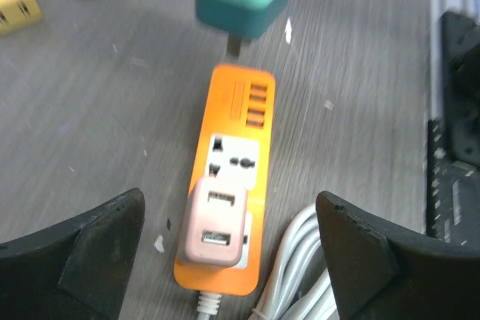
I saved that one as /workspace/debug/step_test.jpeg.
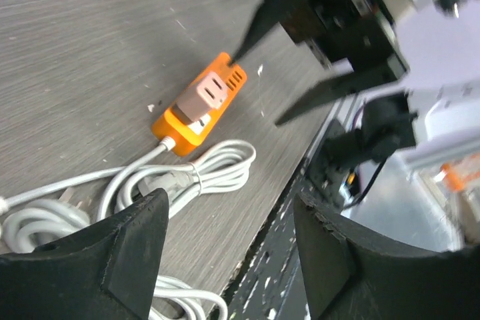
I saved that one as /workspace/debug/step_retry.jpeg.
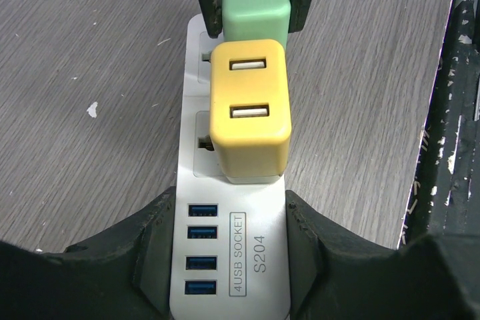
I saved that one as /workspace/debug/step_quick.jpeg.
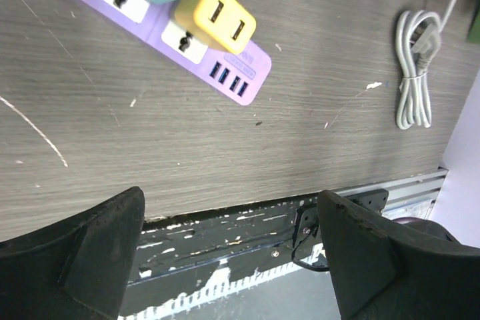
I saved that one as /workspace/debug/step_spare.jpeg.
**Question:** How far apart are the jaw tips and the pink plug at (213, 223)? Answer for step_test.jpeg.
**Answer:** Approximately 2.5 cm

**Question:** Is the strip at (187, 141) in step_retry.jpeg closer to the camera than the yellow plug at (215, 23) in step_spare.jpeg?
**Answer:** No

